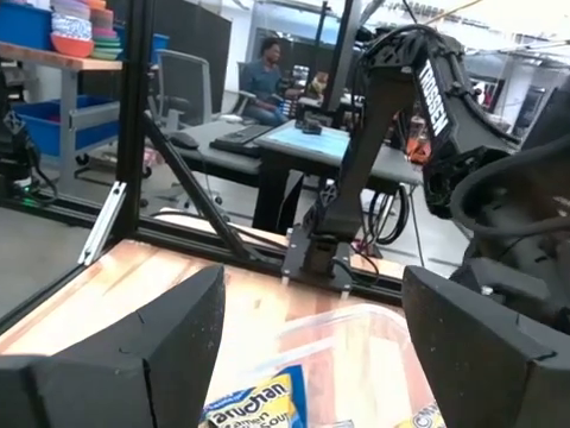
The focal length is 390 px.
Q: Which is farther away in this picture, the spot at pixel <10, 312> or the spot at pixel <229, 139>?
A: The spot at pixel <229, 139>.
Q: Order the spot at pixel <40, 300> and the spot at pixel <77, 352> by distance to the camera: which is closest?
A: The spot at pixel <77, 352>.
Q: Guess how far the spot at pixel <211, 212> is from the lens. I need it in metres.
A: 0.690 m.
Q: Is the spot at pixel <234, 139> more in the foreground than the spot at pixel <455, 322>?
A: No.
